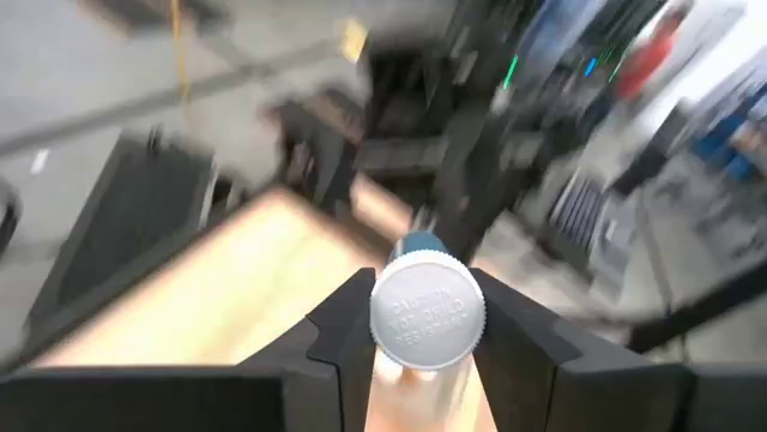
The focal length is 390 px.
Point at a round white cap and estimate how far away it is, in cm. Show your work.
Pixel: (427, 301)
Edge pixels: (427, 250), (427, 370)
Apparent span = 370 - 250 = 120 px
Real span: about 2.7 cm
Depth = focal length * real span / apparent span = 390 * 2.7 / 120 = 8.8 cm
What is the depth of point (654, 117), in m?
4.585
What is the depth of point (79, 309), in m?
0.471
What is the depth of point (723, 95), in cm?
430.3
